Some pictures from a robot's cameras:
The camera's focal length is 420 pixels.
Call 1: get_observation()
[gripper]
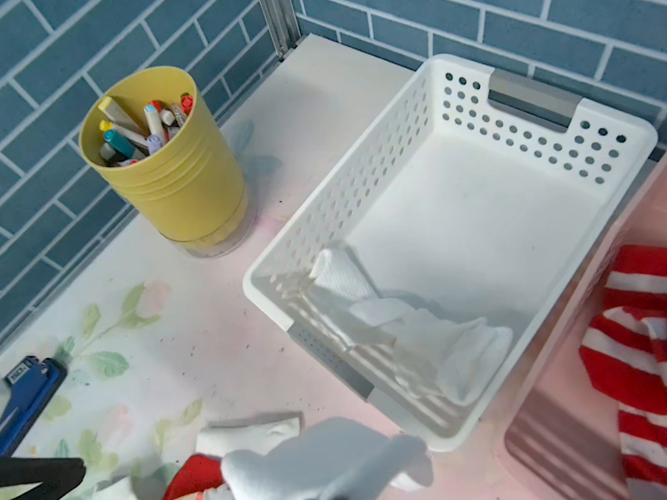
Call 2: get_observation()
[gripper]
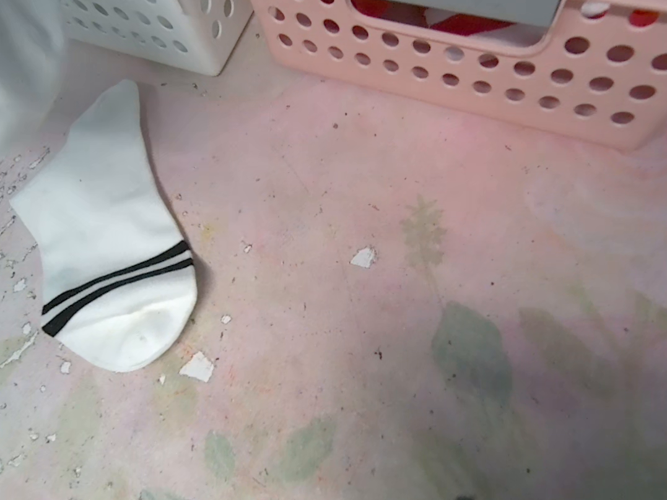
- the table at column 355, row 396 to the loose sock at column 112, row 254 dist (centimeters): 14.9
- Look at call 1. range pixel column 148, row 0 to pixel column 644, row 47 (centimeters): 51.1
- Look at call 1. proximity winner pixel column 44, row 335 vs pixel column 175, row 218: pixel column 175, row 218
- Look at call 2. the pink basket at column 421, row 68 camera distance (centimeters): 21.5
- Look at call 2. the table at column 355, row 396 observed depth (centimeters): 18.5
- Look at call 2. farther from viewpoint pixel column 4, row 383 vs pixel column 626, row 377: pixel column 4, row 383
